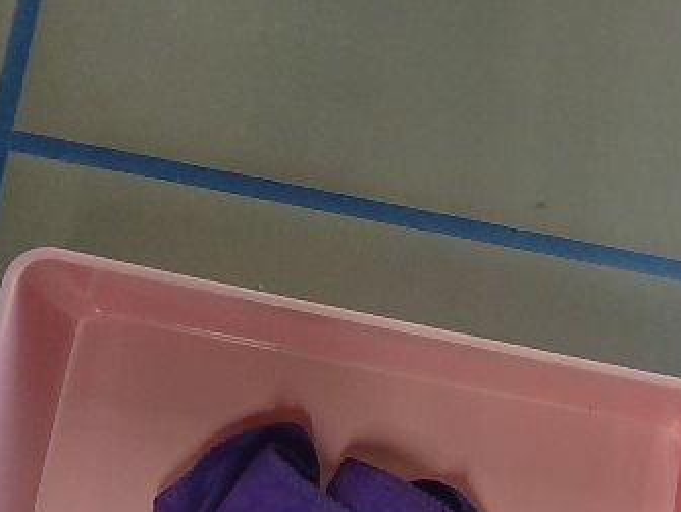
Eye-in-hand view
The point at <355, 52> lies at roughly 19 inches from the camera.
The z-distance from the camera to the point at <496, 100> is 19 inches.
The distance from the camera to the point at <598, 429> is 18 inches.
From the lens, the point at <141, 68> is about 19 inches away.
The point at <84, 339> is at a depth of 17 inches.
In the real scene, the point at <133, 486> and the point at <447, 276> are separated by 7 inches, point to point.
